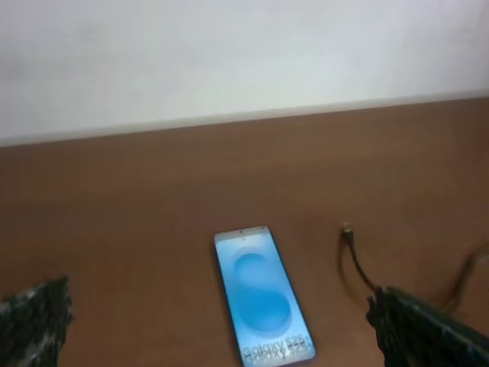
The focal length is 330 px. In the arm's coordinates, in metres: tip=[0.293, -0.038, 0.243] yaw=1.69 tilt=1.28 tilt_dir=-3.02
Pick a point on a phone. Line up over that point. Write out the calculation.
Phone: pixel (272, 334)
Going straight down, the gripper lands: below the image
Error right in the image ~ 0.048 m
Error up in the image ~ 0.093 m
Image right, in the arm's axes = (cos(yaw), sin(yaw)) = (cos(1.69), sin(1.69)) = (-0.119, 0.993)
Image up, in the arm's axes = (-sin(yaw), cos(yaw)) = (-0.993, -0.119)
Move = error right * image right + error up * image up = 0.048 * (-0.119, 0.993) + 0.093 * (-0.993, -0.119) = (-0.098, 0.037) m
Target = tip + move = (0.293, -0.038) + (-0.098, 0.037) = (0.195, -0.001) m
Distance to move = sqrt((-0.098)**2 + 0.037**2) = 0.105 m
Lined up to begin with (within 0.02 m)? 0.105 >= 0.02, so no
